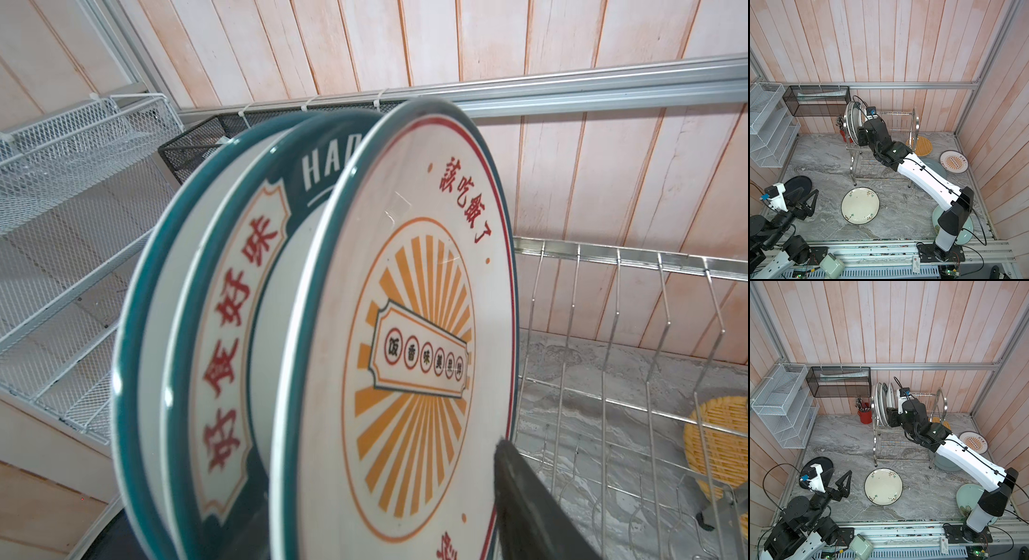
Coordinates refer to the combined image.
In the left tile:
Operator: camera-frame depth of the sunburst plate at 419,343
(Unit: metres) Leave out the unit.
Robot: 0.126
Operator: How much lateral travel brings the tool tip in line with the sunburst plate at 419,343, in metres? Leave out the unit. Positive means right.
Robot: 0.006
